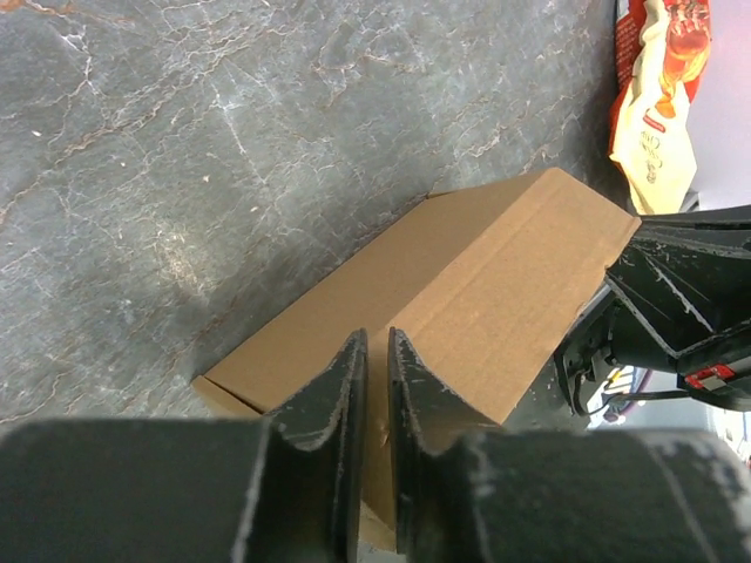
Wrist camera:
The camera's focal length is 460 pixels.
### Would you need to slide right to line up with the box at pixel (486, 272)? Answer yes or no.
Yes.

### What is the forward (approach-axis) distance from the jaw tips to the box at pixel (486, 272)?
0.037 m.

